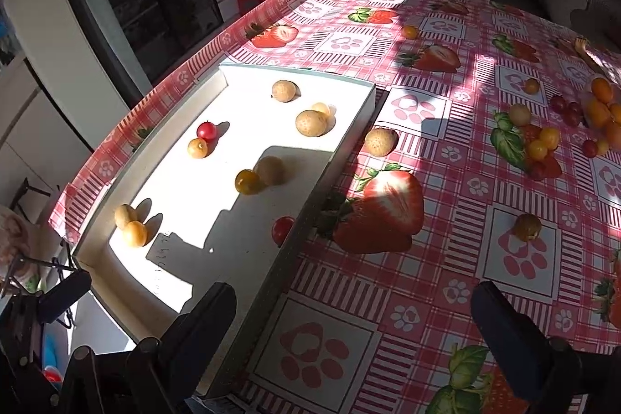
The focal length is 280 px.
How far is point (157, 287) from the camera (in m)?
0.185
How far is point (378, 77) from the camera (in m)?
0.307
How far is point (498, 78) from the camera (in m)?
0.303
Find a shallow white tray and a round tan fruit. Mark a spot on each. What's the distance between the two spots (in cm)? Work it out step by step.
Shallow white tray: at (346, 135), depth ≈ 21.3 cm
Round tan fruit: at (380, 142), depth ≈ 22.4 cm
Difference in the image plane ≈ 2.8 cm
Depth difference = 22.4 - 21.3 = 1.1 cm
Straight-line distance = √(difference in the image plane² + depth difference²) = √(2.8² + 1.1²) = 3.0 cm
